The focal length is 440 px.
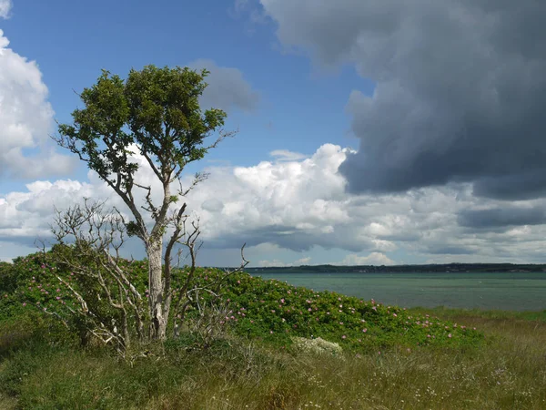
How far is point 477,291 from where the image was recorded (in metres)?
56.8

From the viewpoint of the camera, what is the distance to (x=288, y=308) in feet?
49.1

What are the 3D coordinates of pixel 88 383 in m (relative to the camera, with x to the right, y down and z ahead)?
(-2.81, 2.71, 6.74)

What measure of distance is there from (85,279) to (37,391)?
305 cm

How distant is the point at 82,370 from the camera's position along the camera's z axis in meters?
7.54

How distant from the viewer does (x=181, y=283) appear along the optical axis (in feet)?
55.3

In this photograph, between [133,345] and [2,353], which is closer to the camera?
[133,345]

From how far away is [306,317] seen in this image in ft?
48.3

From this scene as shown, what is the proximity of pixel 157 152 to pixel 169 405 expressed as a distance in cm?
578

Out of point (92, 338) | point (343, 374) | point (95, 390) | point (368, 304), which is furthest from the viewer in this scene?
point (368, 304)

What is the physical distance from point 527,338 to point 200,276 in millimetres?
12784

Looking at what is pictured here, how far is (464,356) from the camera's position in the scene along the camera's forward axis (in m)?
11.2

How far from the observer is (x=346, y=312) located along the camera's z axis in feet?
51.2

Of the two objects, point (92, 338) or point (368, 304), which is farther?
point (368, 304)

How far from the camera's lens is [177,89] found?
33.8 ft

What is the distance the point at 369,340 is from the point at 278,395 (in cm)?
705

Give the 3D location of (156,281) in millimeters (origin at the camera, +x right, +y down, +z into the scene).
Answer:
(-2427, 1577, 9172)

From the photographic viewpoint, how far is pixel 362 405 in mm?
6438

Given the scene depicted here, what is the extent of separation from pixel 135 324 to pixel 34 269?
11.3m

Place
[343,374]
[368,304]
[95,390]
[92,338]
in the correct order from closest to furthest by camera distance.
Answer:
[95,390] < [343,374] < [92,338] < [368,304]

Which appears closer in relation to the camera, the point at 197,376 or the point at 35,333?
the point at 197,376

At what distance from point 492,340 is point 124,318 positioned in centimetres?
1293

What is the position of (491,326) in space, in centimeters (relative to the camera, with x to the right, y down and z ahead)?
(1038, 576, 2097)
